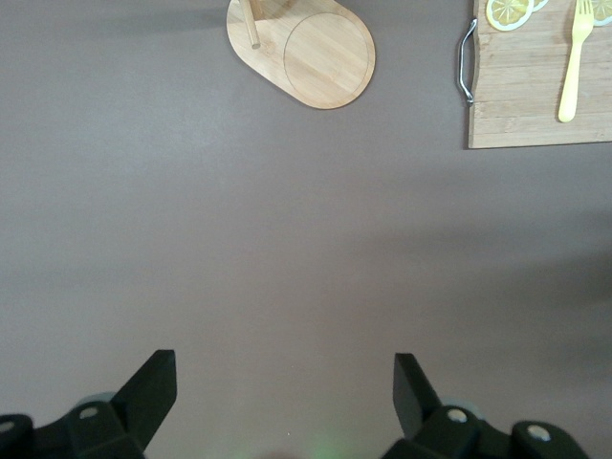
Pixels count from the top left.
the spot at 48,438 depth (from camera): 0.103 m.
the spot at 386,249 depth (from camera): 0.590 m.
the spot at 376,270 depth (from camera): 0.598 m.
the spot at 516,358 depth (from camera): 0.633 m.
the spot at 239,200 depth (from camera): 0.573 m.
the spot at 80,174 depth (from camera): 0.563 m.
